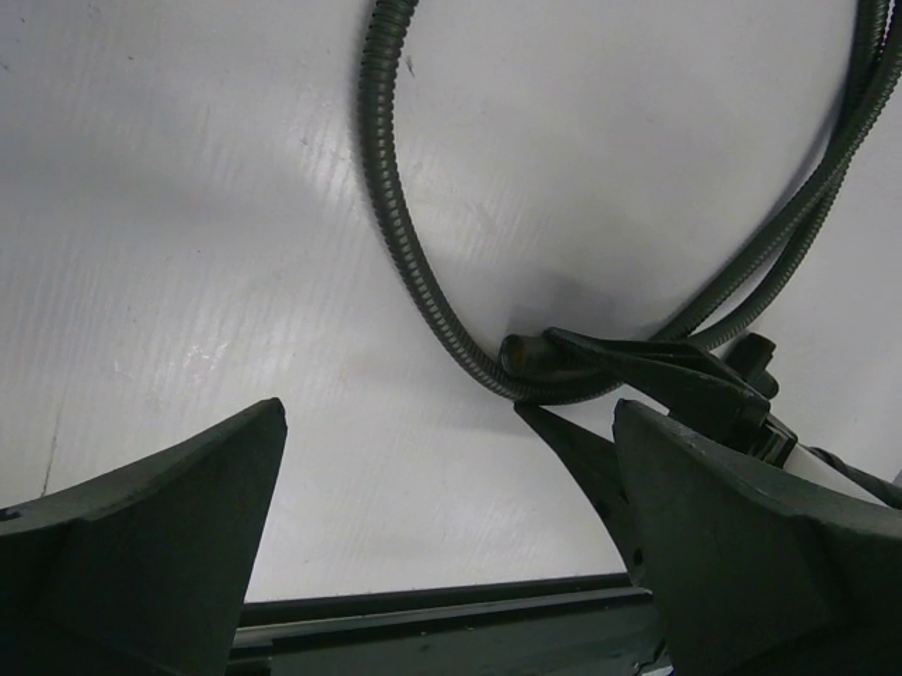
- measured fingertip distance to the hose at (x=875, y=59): 35.4 centimeters
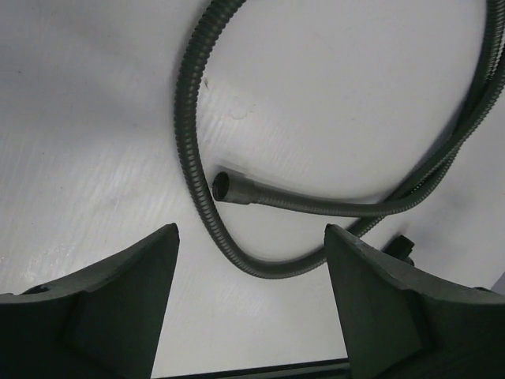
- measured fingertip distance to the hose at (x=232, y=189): 6.7 centimeters
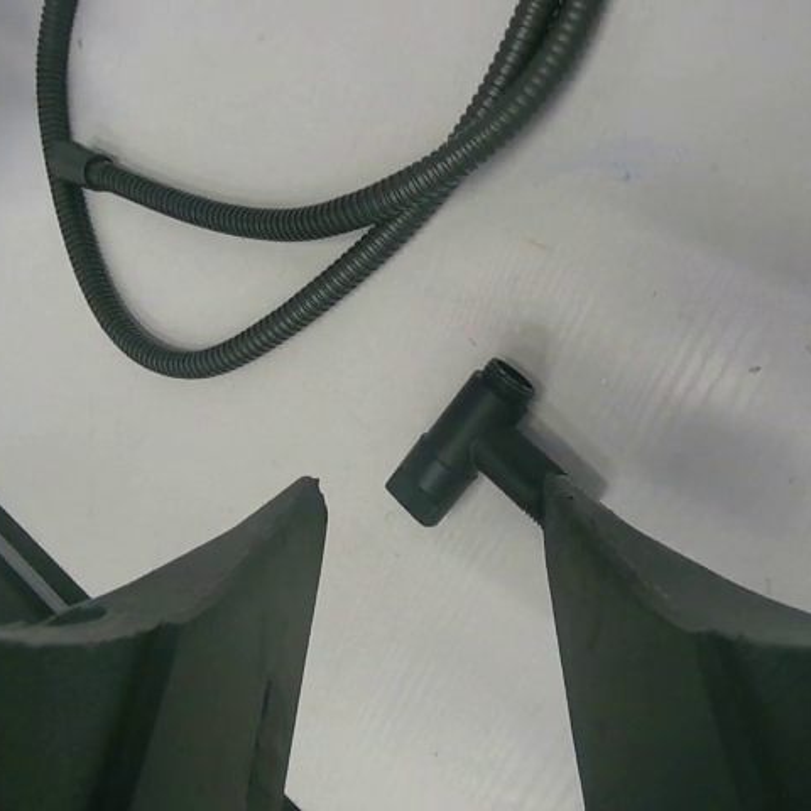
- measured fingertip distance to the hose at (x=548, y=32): 16.9 centimeters
